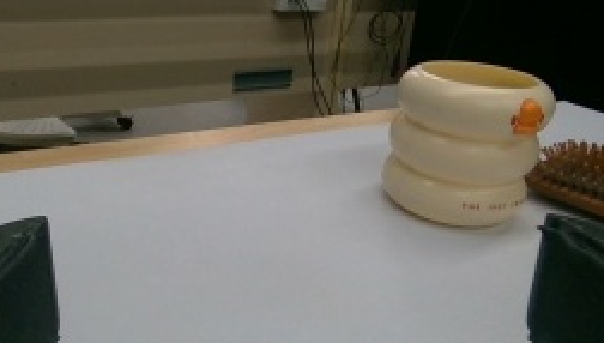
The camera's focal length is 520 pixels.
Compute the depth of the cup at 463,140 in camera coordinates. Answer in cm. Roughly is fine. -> Approximately 36 centimetres.
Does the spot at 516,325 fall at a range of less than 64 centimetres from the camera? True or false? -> True.
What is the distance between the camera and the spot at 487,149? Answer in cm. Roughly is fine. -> Approximately 35 centimetres.
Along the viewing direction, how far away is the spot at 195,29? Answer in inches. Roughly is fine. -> Approximately 59 inches.
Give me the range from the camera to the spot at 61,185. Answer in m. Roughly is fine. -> Approximately 0.38 metres.
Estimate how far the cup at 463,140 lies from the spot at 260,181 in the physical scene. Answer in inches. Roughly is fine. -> Approximately 6 inches.
